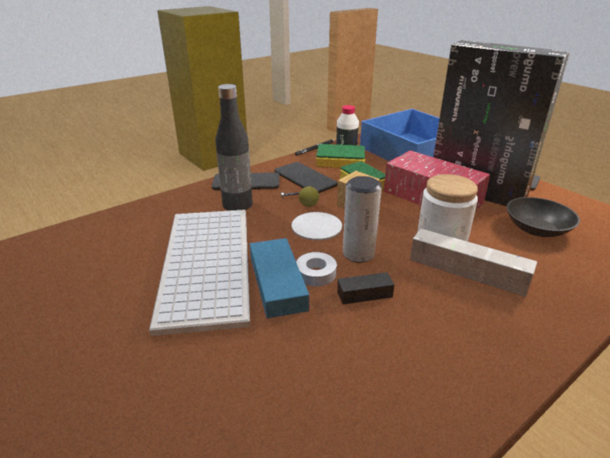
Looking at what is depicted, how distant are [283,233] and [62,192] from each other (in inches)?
90.17

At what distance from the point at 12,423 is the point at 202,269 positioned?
0.976 ft

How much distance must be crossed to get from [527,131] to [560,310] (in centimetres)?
33.9

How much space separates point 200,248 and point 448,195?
0.40 meters

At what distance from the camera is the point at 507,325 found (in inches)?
24.29

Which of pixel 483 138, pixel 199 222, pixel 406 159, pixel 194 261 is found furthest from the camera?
pixel 406 159

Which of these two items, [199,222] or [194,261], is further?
[199,222]

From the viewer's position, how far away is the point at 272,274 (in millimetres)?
663

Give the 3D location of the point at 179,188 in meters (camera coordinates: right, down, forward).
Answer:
(-0.265, -0.086, 0.964)

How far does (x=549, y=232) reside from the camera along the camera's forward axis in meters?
0.77

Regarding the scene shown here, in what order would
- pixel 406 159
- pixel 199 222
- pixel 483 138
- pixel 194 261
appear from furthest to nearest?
1. pixel 406 159
2. pixel 483 138
3. pixel 199 222
4. pixel 194 261

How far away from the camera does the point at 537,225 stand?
83.0 centimetres

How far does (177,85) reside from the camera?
276.1cm

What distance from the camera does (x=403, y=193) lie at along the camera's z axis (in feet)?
3.00

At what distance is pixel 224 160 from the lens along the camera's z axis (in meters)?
0.82

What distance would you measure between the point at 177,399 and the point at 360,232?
1.149 feet

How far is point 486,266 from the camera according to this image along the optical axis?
2.221ft

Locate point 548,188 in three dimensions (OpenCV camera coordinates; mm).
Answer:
(516, -86, 964)

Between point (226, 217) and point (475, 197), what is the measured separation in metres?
0.43

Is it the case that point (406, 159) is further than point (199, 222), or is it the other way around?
point (406, 159)

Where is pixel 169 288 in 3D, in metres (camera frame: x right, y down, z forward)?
(-0.196, 0.086, 0.658)

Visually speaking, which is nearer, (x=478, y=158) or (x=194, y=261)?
(x=194, y=261)

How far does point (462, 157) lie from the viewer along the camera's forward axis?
906 mm
